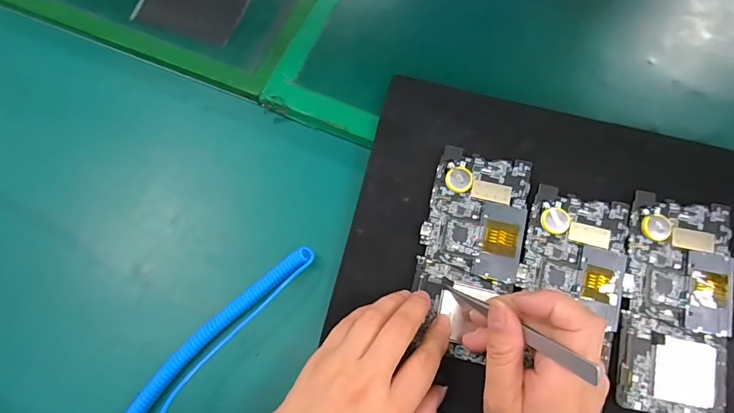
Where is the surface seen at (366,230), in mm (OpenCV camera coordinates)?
(0, 19, 324)

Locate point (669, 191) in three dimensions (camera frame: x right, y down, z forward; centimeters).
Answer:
(23.2, -1.2, 31.7)

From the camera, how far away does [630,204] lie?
316mm

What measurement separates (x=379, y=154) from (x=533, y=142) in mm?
124

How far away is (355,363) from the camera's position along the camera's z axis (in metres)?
0.257

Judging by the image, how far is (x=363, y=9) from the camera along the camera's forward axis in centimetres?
40.3

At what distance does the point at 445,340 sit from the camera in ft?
0.950

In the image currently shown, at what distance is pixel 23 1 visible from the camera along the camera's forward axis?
14.91 inches

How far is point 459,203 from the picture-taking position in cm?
32.2

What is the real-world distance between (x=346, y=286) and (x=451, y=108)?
0.550 feet

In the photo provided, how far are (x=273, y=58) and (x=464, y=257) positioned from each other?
0.242 metres

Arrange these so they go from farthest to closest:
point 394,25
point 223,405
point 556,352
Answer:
point 394,25
point 223,405
point 556,352

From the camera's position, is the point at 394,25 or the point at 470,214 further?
the point at 394,25

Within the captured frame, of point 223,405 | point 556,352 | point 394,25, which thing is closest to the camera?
point 556,352

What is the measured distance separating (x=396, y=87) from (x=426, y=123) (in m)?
0.040

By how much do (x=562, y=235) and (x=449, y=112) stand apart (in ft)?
0.428

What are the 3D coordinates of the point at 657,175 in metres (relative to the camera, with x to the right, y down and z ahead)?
(0.225, -0.024, 0.320)

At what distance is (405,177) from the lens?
0.331 m

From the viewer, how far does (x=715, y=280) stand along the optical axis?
0.301 m

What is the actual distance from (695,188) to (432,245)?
209 mm

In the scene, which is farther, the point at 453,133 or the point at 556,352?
the point at 453,133

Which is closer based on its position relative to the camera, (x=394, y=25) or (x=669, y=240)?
(x=669, y=240)

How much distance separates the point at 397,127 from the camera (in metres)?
0.339
